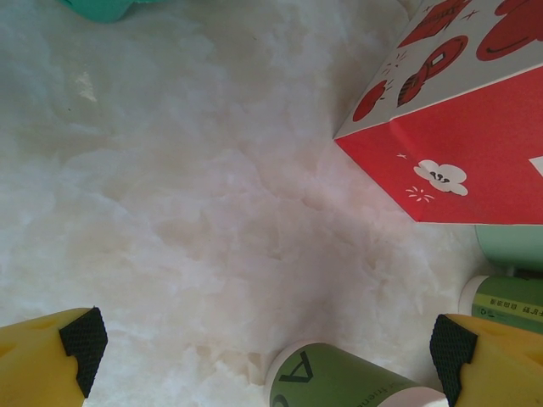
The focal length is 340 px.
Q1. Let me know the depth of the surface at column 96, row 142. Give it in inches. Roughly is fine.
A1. 7 in

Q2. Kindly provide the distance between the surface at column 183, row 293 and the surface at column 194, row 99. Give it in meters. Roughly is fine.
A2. 0.12 m

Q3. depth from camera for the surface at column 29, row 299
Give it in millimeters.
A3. 170 mm

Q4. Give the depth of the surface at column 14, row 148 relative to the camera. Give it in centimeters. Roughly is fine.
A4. 17 cm

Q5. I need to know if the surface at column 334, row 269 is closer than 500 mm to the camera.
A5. yes

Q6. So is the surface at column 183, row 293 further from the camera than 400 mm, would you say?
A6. no

